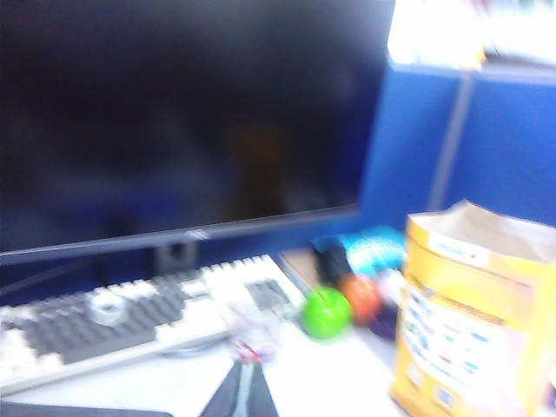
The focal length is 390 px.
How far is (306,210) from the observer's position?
0.66 meters

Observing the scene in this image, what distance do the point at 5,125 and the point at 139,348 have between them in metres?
0.32

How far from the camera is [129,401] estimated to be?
19.66 inches

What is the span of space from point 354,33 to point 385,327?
464 mm

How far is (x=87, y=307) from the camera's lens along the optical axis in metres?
0.58

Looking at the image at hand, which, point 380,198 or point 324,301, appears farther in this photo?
point 380,198

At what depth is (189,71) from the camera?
18.98 inches

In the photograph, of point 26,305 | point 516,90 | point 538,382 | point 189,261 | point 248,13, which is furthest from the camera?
point 516,90

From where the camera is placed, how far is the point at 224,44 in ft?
1.61

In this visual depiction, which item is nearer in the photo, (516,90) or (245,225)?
(245,225)

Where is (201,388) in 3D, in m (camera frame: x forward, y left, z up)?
(0.529, 0.111, -0.239)

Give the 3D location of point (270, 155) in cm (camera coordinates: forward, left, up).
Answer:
(58.6, 2.2, 8.0)

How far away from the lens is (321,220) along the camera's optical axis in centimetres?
69.3

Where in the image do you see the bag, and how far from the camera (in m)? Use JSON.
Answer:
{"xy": [473, 326], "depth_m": 0.399}

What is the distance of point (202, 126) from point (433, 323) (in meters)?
0.37

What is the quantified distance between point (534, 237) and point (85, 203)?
1.713 ft

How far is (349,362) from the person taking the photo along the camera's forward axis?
60.0cm

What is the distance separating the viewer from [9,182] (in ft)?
1.42
